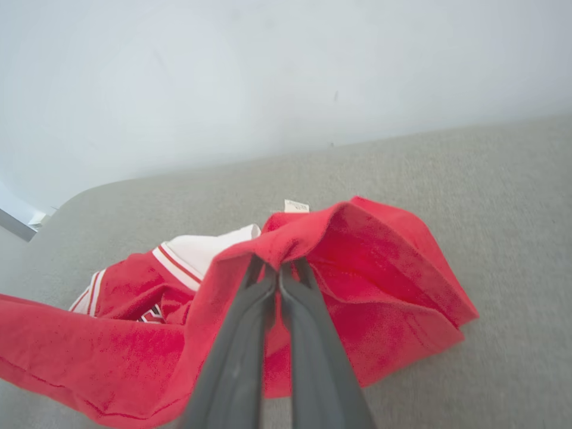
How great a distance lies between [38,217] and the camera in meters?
1.05

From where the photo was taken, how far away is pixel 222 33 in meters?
0.45

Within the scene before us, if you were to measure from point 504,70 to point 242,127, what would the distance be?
41.8 cm

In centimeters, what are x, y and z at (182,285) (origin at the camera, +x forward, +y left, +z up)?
(26.7, 9.6, -6.6)

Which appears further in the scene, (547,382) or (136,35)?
(136,35)

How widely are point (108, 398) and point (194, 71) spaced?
1.601 feet

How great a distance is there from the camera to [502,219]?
228 millimetres

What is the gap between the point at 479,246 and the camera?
0.719 ft

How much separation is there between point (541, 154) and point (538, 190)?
0.169 feet

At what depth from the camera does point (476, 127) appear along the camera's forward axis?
327 millimetres

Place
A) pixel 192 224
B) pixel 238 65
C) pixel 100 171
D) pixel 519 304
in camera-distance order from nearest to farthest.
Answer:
pixel 519 304
pixel 192 224
pixel 238 65
pixel 100 171

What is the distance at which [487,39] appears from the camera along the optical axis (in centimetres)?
37.1

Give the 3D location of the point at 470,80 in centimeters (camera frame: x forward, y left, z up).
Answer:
(41.1, -26.0, 18.9)

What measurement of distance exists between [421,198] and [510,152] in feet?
0.33

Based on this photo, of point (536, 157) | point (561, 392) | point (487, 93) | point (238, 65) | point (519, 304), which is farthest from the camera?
point (238, 65)

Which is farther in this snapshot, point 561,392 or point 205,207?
point 205,207

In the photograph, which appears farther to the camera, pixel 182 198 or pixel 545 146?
pixel 182 198

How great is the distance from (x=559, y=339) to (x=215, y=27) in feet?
1.74

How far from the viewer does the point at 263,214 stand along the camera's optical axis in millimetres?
331

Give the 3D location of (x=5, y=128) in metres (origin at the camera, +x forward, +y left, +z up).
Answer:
(0.741, 0.720, 0.222)

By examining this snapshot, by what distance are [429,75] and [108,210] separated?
0.54 meters

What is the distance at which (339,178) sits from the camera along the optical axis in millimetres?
335

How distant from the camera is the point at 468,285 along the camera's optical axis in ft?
0.66
